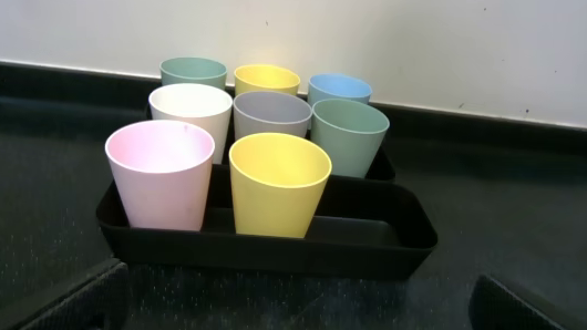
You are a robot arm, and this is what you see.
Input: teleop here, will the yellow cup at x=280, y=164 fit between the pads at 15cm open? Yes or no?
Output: Yes.
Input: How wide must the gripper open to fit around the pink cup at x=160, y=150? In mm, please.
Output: About 65mm across.
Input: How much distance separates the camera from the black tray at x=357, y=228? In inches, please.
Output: Looks like 13.8in.
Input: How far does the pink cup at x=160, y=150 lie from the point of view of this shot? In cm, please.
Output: Approximately 29.1cm.
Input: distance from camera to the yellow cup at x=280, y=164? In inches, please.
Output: Estimated at 12.1in.
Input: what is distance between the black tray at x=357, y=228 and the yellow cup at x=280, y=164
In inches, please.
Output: That's roughly 4.1in.
